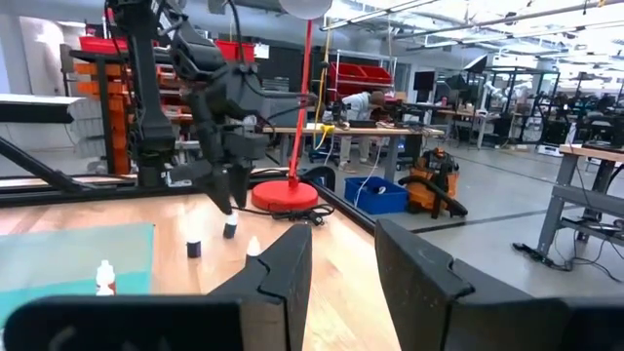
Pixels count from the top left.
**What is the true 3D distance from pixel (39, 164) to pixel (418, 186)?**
It comes to 2.67 metres.

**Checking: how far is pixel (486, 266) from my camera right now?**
It's roughly 2.03 metres from the lens.

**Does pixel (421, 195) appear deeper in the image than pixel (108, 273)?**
yes

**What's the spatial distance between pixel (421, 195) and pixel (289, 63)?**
Straight line: 2.69 metres.

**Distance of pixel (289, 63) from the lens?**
Pixel (289, 63) sits about 4.39 metres away.

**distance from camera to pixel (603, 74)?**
Estimated at 4.98 metres.

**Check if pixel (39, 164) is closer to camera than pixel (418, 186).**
yes

